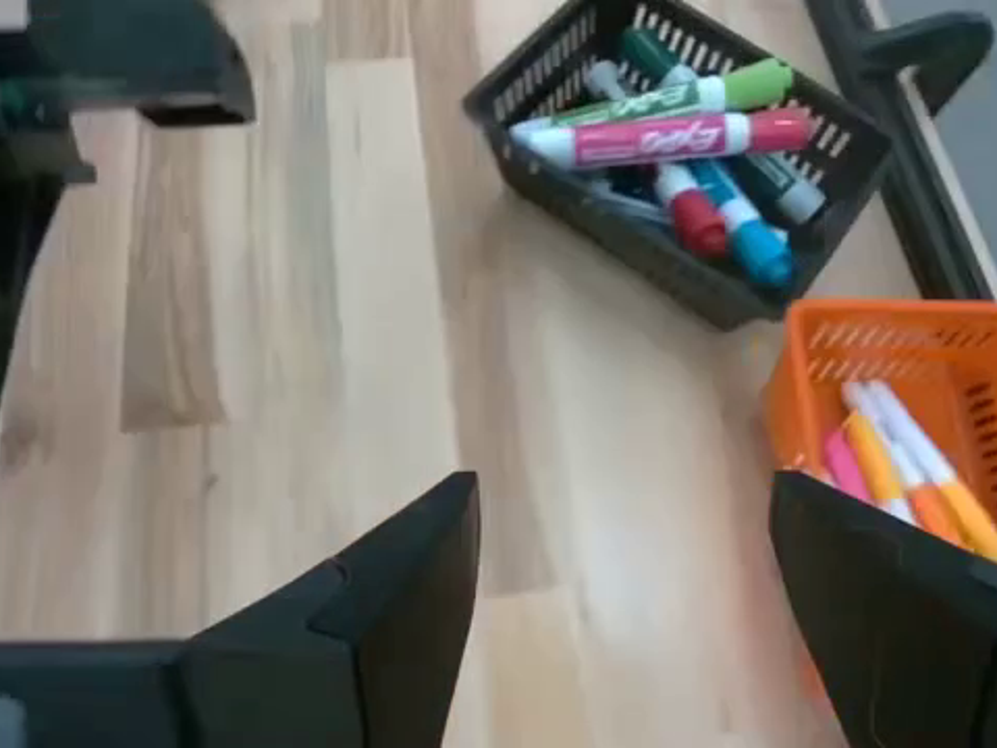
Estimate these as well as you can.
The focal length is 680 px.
Is the target, the orange bin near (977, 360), left or right of where the fingers are? Answer: right
Is the pink marker near (611, 144) higher or lower than the gripper's aim point in the wrist camera, and by what distance, in inches? No need to be exact. Positive means down. Answer: -2
Along the approach vector, what's the offset from the TCP to the orange bin, in inches? No need to be exact. Answer: 7
Compute the depth of the pink marker near (611, 144) in camera coordinates. Report lengths in inches. No need to be exact. Answer: 11
